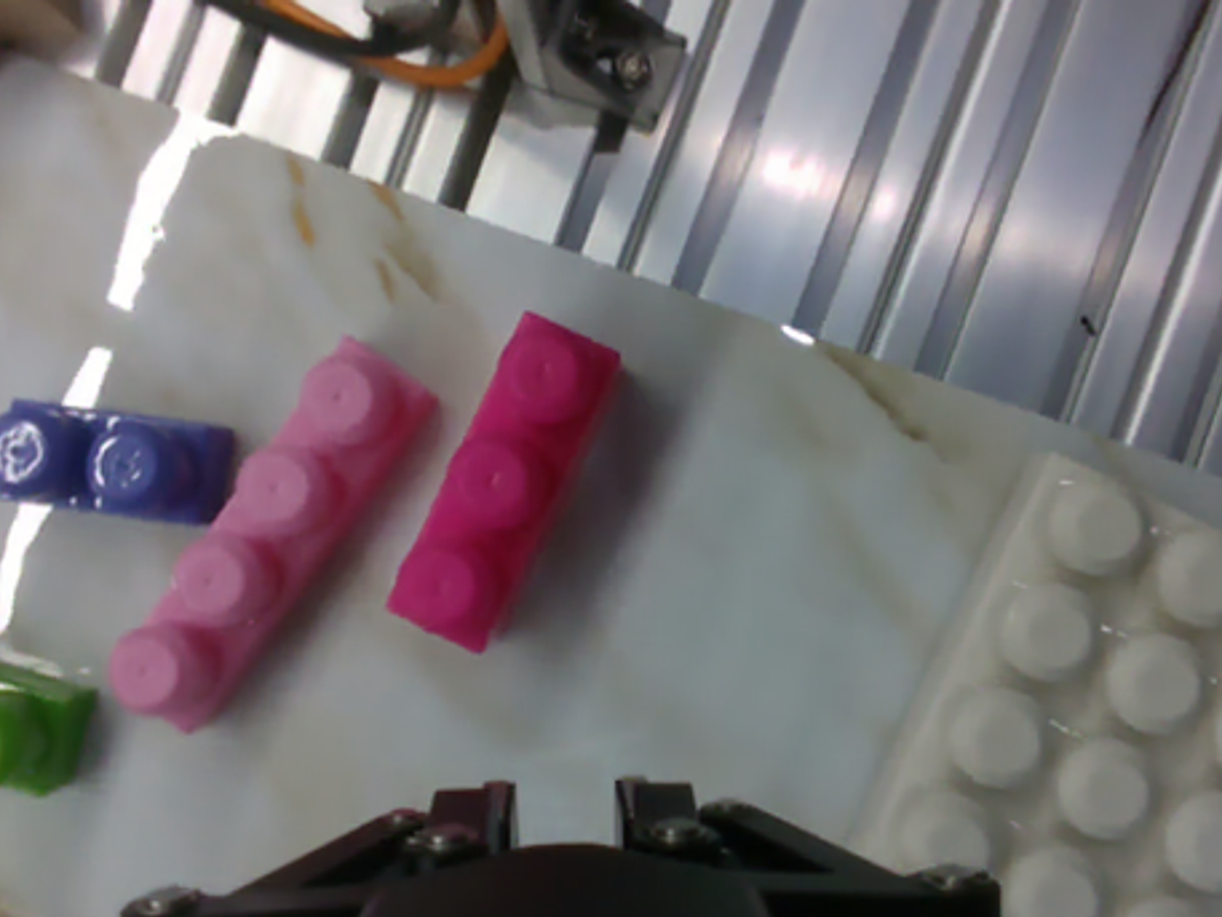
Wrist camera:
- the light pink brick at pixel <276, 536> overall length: 12cm
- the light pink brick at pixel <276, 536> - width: 3cm
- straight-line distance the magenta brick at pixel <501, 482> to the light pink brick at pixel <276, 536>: 8cm
